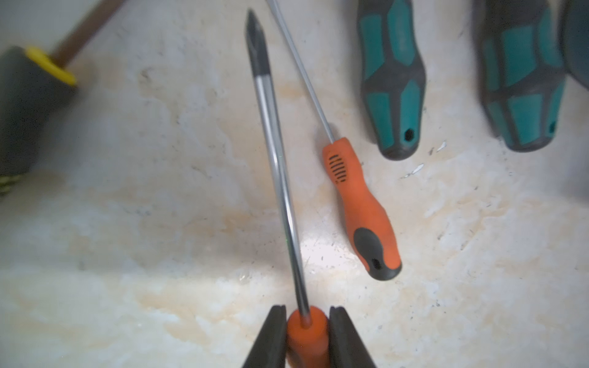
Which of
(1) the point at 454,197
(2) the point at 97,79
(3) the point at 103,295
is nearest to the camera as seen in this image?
(2) the point at 97,79

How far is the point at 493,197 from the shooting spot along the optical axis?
0.516 ft

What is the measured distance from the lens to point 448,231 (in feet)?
0.51

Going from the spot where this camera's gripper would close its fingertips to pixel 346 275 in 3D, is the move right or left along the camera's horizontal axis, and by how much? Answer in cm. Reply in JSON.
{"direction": "right", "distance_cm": 3.1}

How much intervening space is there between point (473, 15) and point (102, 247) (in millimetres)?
238

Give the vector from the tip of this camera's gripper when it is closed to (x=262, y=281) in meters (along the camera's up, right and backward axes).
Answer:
(0.000, -0.024, -0.033)

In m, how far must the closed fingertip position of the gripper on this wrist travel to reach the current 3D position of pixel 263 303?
0.05

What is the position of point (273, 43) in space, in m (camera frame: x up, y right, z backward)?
(0.069, -0.013, -0.101)

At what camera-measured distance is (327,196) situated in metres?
0.13

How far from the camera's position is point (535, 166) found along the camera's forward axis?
6.30 inches

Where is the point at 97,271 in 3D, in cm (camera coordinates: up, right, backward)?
(-3.7, -10.4, -10.6)

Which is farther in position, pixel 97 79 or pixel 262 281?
pixel 262 281

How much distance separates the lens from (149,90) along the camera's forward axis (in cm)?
9.4

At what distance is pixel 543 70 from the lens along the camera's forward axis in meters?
0.11

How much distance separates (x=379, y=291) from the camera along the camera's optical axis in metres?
0.15

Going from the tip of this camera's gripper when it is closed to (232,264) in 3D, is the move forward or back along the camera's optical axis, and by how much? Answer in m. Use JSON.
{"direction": "forward", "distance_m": 0.026}

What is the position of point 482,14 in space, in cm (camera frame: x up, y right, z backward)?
(10.0, 10.7, -12.2)

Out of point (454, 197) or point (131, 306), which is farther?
point (454, 197)

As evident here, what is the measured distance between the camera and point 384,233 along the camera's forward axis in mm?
114

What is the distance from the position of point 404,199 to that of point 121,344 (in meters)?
0.19

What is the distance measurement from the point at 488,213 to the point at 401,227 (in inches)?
3.08

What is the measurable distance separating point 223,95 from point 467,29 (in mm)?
147

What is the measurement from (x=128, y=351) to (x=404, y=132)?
191 millimetres

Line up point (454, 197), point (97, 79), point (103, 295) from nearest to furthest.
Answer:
point (97, 79) < point (103, 295) < point (454, 197)

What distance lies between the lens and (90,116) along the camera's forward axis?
0.09 m

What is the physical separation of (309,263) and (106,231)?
0.11m
